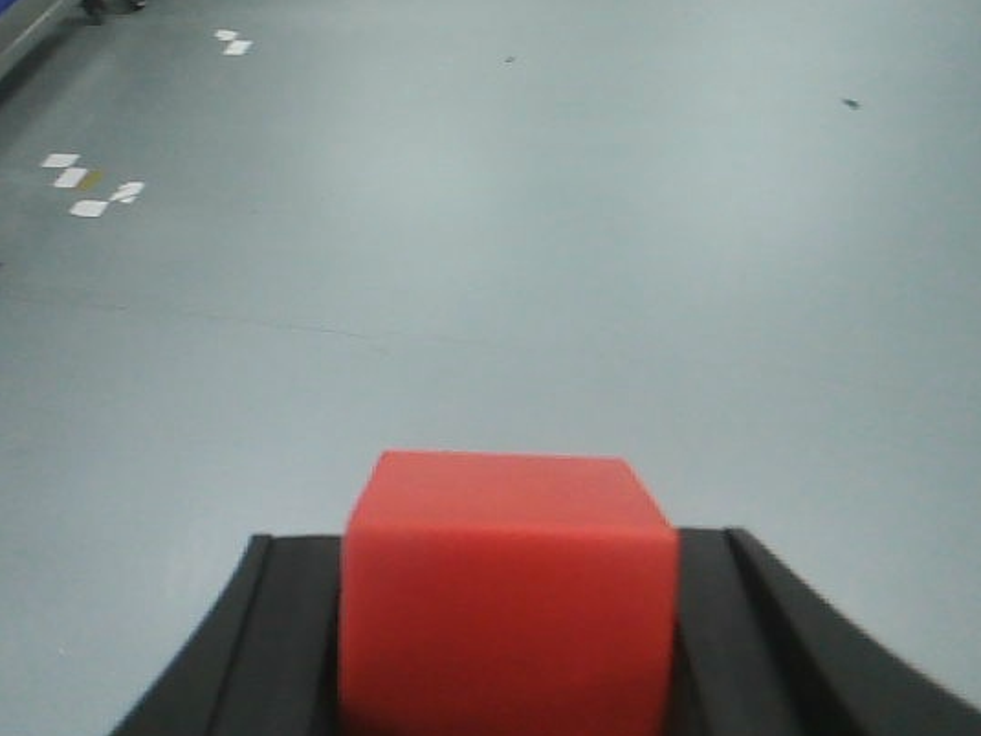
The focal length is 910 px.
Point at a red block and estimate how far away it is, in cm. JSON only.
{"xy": [507, 626], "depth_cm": 9.8}
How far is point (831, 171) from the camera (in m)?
1.598
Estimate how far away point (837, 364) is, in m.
1.302
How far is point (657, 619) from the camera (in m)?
0.099
